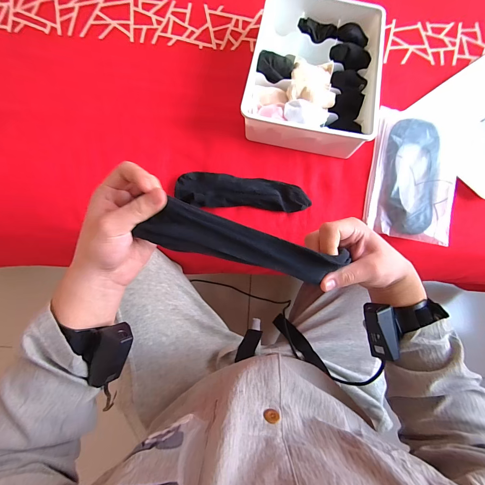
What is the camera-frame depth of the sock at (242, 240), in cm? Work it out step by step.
Edges: (152, 215), (336, 270)
Actual size parallel to the image plane ~ 20.6 cm
Apparent size = sqrt((336 - 152)**2 + (270 - 215)**2) = 192 px
Focal length ~ 270 px
Depth = focal length * actual size / apparent size = 270 * 20.6 / 192 = 29.0 cm
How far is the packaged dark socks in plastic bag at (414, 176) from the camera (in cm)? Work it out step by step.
Edges: (424, 117), (403, 238)
Actual size parallel to the image plane ~ 20.9 cm
Apparent size = sqrt((424 - 403)**2 + (238 - 117)**2) = 123 px
Depth = focal length * actual size / apparent size = 270 * 20.9 / 123 = 45.9 cm
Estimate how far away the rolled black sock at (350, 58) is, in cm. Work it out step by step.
Edges: (330, 49), (369, 64)
Actual size parallel to the image plane ~ 7.5 cm
Apparent size = sqrt((369 - 330)**2 + (64 - 49)**2) = 42 px
Depth = focal length * actual size / apparent size = 270 * 7.5 / 42 = 48.2 cm
